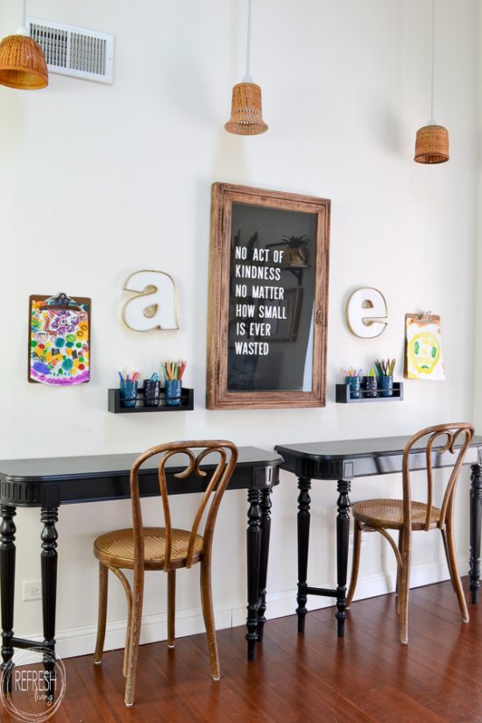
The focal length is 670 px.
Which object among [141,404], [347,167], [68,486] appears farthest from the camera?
[347,167]

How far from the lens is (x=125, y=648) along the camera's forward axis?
2.57 m

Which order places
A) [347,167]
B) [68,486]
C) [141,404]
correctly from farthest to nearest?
[347,167] > [141,404] > [68,486]

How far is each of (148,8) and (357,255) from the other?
156cm

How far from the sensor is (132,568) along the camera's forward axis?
2449mm

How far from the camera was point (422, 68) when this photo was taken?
380cm

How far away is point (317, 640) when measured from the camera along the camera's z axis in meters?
3.00

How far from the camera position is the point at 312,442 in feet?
11.3

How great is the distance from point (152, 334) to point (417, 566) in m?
2.06

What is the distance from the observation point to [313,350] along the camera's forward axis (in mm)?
3371

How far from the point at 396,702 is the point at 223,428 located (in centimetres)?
135

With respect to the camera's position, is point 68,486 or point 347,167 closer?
point 68,486

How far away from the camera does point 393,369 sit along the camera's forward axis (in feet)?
12.1

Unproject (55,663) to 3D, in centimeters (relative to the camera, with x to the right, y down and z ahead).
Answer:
(-72, 117, 260)

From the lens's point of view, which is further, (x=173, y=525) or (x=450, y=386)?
(x=450, y=386)

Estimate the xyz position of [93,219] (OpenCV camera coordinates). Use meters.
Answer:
(-0.63, -0.61, 2.86)

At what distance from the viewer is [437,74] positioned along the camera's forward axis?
3855mm

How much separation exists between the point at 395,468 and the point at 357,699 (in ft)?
3.53

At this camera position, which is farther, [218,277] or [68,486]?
[218,277]

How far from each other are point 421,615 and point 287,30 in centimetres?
297

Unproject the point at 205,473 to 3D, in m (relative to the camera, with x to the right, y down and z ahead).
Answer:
(-0.13, 0.41, 2.46)

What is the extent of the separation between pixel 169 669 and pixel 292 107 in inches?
104

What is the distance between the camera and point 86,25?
282 centimetres
